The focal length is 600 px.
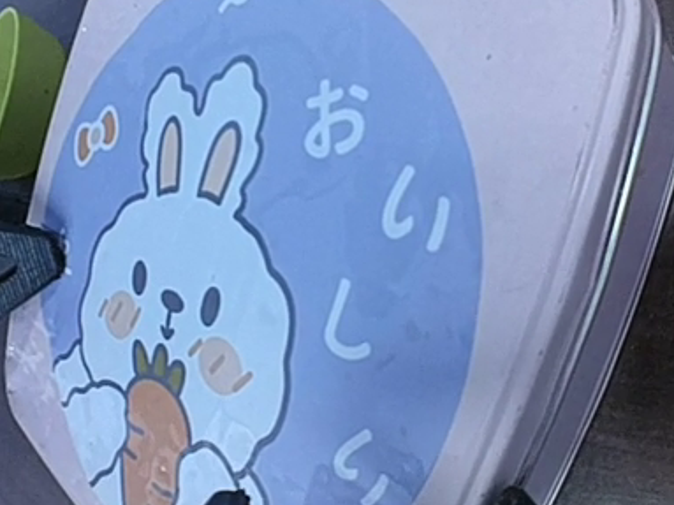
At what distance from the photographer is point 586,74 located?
0.09 meters

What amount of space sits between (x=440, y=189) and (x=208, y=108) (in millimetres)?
69

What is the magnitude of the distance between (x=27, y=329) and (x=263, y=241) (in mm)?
134

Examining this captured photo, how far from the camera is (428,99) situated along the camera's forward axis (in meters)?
0.10

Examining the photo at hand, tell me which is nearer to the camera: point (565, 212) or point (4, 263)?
point (565, 212)

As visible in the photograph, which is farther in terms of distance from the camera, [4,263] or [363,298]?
[4,263]

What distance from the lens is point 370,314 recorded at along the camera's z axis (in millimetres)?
111

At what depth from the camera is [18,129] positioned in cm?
30.2

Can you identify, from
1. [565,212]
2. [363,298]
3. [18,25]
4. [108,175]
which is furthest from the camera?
[18,25]

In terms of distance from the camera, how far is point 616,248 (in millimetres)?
92

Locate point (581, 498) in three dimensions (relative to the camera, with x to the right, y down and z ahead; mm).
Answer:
(61, 63, 134)

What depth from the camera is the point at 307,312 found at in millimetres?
121

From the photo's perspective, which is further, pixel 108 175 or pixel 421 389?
pixel 108 175

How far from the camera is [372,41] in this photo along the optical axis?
0.11 meters

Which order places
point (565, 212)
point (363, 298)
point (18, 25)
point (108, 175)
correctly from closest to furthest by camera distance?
point (565, 212)
point (363, 298)
point (108, 175)
point (18, 25)

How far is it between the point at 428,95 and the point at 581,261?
0.134 ft

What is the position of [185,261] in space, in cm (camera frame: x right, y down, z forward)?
(-3.8, 0.2, 14.6)

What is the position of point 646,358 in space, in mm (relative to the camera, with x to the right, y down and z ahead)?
(72, 26, 127)

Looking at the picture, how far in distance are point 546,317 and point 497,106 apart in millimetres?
36

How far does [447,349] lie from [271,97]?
0.221ft

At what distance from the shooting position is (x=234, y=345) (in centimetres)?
13.4

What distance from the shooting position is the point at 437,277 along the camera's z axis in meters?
0.10

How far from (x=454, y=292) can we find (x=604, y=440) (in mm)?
68
